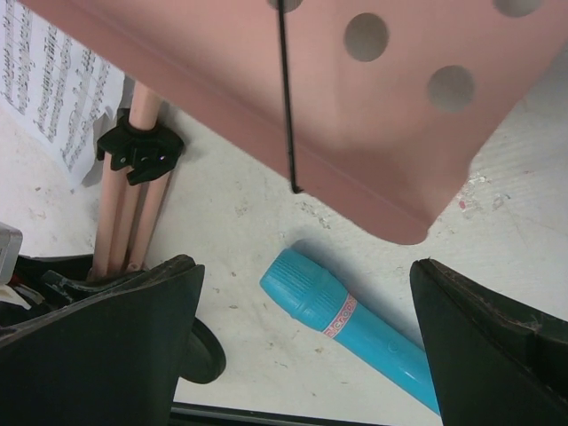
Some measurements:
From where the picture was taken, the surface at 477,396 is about 8.6 cm away.
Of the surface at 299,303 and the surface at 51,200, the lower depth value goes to the surface at 299,303.
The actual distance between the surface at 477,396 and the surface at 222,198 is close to 27.1 cm.
